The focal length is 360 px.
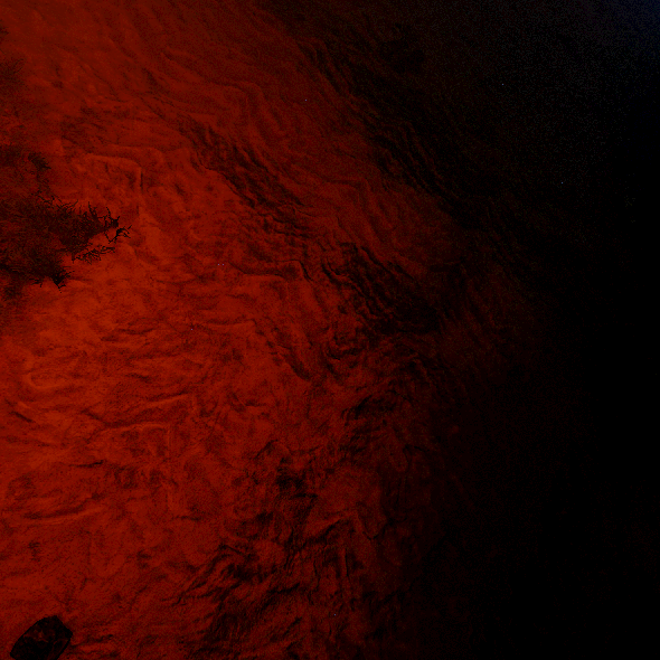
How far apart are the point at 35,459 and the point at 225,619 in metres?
1.37

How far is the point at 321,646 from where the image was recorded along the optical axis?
7.28 ft

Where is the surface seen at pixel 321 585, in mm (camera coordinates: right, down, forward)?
(-51, 1635, 2328)

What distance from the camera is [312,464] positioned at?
255 centimetres

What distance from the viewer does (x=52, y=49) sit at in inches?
107

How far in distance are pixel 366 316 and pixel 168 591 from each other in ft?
7.61

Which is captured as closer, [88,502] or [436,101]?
[88,502]

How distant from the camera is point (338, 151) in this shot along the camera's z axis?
375cm

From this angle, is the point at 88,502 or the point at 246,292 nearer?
the point at 88,502

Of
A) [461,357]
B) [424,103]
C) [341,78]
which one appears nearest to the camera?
[461,357]

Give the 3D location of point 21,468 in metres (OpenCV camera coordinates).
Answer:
(-1.61, 0.72, 1.88)

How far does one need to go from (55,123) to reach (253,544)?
3211mm

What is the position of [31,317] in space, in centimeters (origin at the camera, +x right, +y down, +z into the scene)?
(-177, -8, 211)

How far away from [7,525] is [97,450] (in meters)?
0.47

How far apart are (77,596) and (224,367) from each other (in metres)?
1.39

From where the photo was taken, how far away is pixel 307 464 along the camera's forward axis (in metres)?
2.53

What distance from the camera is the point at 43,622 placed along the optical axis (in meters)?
1.72

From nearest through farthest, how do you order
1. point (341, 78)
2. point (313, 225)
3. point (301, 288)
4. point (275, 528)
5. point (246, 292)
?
point (275, 528) < point (246, 292) < point (301, 288) < point (313, 225) < point (341, 78)

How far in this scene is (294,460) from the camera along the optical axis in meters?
2.50

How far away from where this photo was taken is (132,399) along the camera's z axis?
2214 mm

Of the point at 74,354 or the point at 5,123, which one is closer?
the point at 74,354

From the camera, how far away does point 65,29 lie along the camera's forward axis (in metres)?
2.81

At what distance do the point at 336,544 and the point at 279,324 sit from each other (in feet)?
5.19
